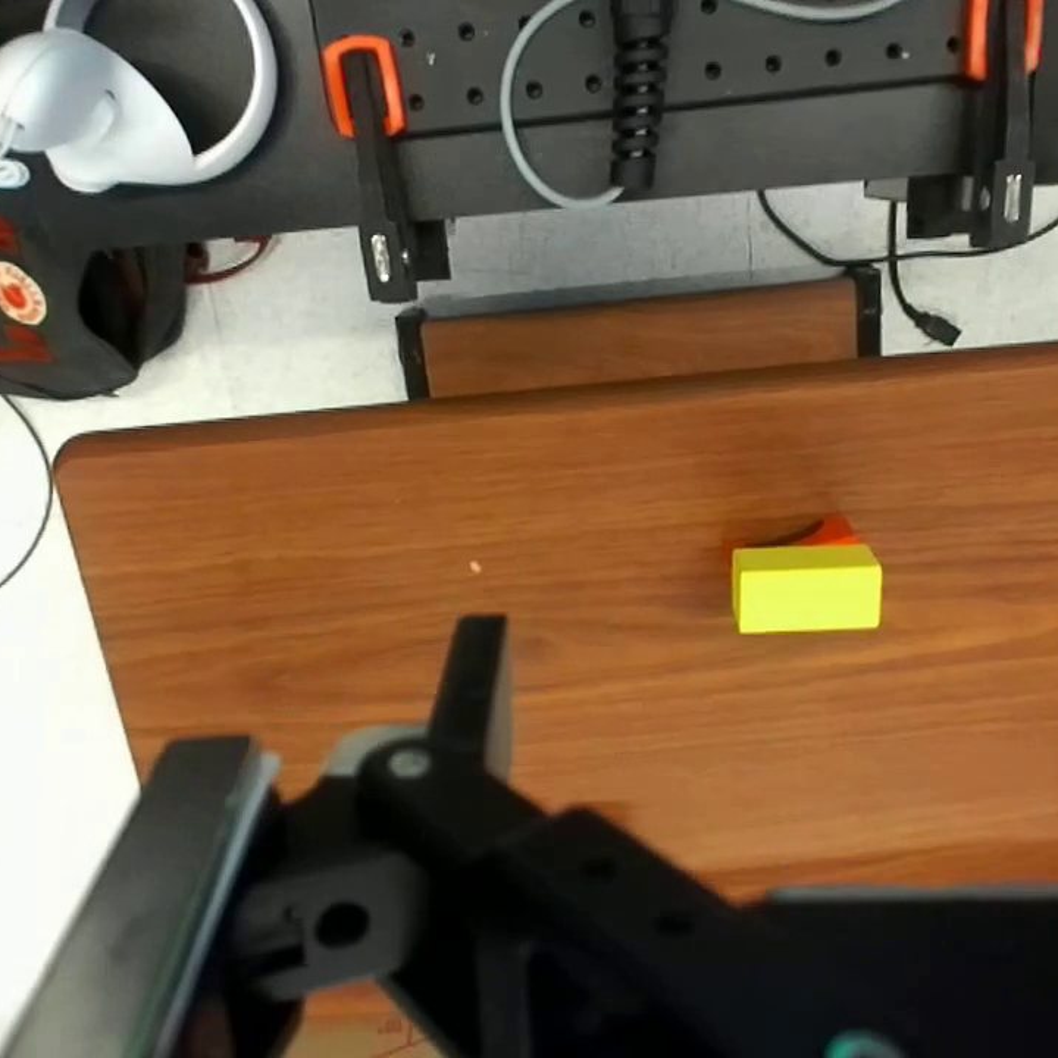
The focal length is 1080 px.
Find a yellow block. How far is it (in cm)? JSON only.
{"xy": [808, 591], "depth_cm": 46.3}
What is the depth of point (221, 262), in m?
1.23
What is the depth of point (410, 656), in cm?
53.3
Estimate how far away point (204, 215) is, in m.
0.49
